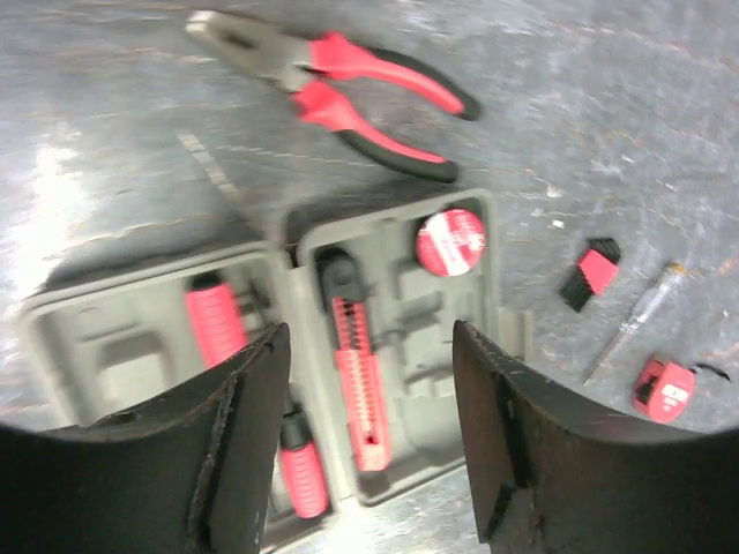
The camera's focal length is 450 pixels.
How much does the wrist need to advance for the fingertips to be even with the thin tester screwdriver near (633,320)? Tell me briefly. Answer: The thin tester screwdriver near (633,320) is 147 mm ahead.
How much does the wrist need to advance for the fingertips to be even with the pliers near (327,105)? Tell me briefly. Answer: The pliers near (327,105) is 126 mm ahead.
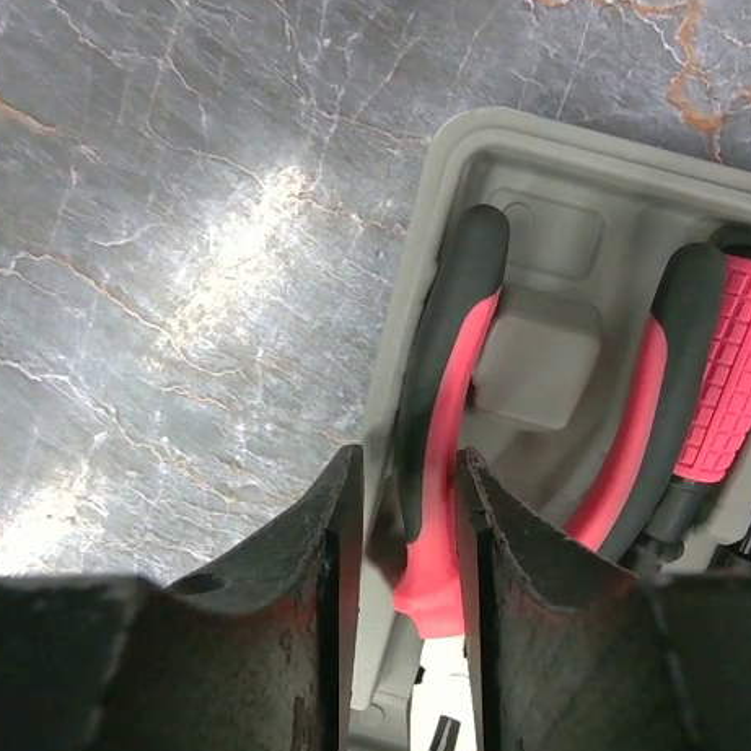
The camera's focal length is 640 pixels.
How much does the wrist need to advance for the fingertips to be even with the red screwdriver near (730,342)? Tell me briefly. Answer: The red screwdriver near (730,342) is 17 mm ahead.
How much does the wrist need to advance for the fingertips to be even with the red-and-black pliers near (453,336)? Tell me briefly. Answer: The red-and-black pliers near (453,336) is 17 mm ahead.
